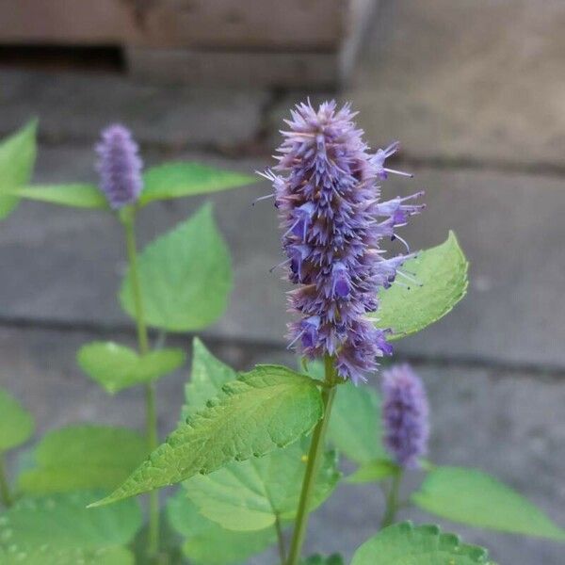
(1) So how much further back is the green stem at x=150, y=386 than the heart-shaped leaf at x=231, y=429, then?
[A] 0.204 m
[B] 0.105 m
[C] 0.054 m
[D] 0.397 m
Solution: A
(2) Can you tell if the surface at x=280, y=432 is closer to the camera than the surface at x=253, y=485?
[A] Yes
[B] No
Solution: A
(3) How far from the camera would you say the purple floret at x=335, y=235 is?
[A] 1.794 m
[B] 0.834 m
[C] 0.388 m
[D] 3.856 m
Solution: C
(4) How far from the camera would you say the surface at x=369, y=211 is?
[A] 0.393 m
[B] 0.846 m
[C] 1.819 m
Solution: A
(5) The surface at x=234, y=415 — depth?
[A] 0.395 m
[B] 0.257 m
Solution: A
